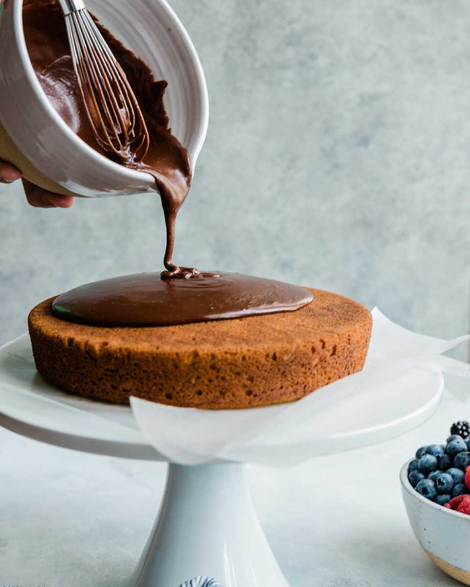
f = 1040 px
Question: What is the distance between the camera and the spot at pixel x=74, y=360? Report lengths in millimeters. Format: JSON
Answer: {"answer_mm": 674}

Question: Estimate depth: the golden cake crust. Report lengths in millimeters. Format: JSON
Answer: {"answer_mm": 651}

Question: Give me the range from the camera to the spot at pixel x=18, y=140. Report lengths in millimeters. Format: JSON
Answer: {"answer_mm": 677}

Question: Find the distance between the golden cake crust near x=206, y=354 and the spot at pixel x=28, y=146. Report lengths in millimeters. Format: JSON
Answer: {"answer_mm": 180}

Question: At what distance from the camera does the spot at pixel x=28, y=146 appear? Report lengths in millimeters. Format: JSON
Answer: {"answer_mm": 677}

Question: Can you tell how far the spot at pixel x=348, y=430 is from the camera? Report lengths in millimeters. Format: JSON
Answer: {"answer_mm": 622}

